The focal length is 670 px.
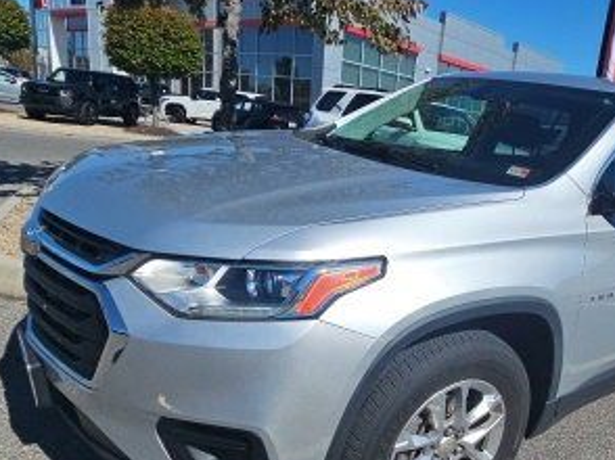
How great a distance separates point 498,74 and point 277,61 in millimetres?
35806

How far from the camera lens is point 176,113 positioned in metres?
30.3

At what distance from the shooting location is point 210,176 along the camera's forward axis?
2.57m

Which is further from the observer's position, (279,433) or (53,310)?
(53,310)

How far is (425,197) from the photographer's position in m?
2.28

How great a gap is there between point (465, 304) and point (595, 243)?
0.74 meters

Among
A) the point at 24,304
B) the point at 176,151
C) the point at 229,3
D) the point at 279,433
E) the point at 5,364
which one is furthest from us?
the point at 229,3

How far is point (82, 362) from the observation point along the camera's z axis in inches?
88.9

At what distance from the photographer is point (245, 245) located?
1.99m

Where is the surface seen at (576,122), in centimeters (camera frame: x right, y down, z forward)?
(118, -48, 282)

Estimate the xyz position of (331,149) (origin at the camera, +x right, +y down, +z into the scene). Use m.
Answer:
(0.13, -0.37, 3.23)

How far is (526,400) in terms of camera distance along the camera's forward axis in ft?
7.99

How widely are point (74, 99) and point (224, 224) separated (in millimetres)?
23280

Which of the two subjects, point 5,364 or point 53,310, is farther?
point 5,364

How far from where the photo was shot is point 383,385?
6.75 feet

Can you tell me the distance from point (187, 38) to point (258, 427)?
1378 inches

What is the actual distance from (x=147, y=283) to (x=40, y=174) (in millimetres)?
9351

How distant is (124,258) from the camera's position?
215 cm

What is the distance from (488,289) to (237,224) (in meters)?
0.84

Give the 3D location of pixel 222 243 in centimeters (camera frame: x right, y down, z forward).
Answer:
(-23, 5, 202)

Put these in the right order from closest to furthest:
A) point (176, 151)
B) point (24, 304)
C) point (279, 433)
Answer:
point (279, 433), point (176, 151), point (24, 304)

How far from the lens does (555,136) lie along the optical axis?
2795mm

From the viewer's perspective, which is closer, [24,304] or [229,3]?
[24,304]
